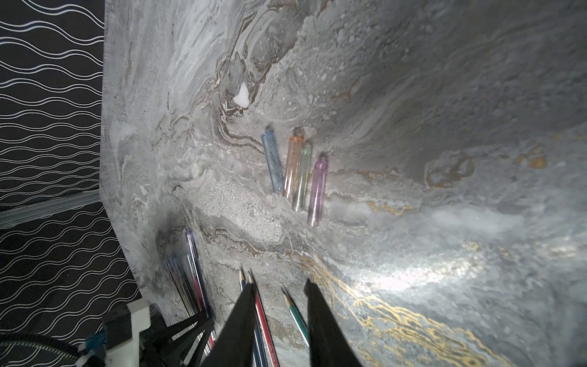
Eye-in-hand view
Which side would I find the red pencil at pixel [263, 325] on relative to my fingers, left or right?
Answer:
Left.
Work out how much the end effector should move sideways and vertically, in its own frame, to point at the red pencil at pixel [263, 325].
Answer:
2.6 cm left and 17.1 cm down.
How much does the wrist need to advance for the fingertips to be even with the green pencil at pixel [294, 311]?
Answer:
6.6 cm.
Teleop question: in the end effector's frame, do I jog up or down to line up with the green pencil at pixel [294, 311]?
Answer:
Down.
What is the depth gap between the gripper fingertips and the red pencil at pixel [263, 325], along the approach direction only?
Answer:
8.6 cm.
